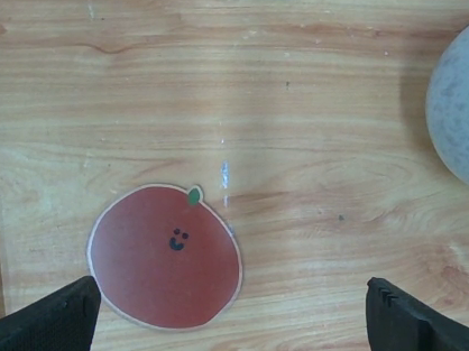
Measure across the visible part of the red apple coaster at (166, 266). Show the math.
True size ~ 8.6 cm
Opposite edges: (136, 189), (192, 328)
Apparent size = sqrt((192 - 136)**2 + (328 - 189)**2) = 150 px
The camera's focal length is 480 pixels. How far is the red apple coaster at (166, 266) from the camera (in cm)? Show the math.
Depth = focal length * true size / apparent size = 480 * 8.6 / 150 = 27.5 cm
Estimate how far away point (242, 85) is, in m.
0.269
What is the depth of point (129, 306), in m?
0.277
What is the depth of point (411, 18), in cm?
27.2
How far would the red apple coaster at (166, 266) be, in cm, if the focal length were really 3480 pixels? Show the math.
Depth = focal length * true size / apparent size = 3480 * 8.6 / 150 = 199.5 cm
